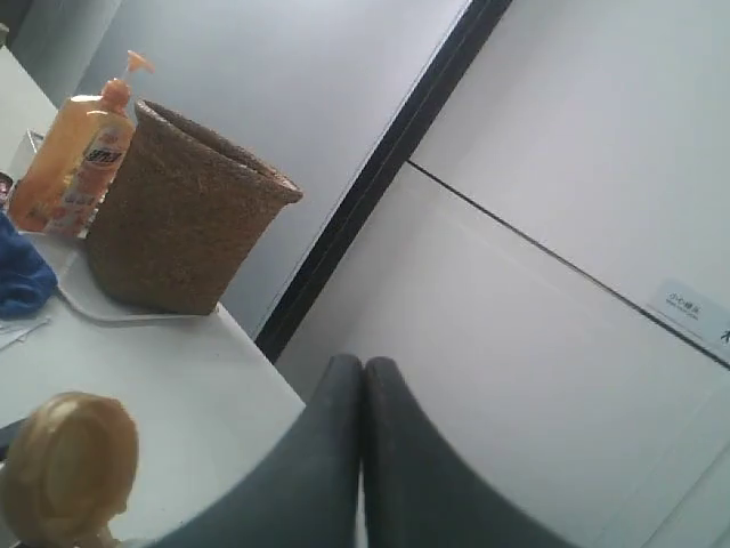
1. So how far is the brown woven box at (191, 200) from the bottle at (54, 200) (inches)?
Approximately 8.5 in.
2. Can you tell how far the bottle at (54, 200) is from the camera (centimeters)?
Around 79.5 cm.
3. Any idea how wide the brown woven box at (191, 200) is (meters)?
Best guess: 0.204 m.
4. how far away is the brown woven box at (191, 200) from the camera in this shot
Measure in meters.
It's about 0.738 m away.
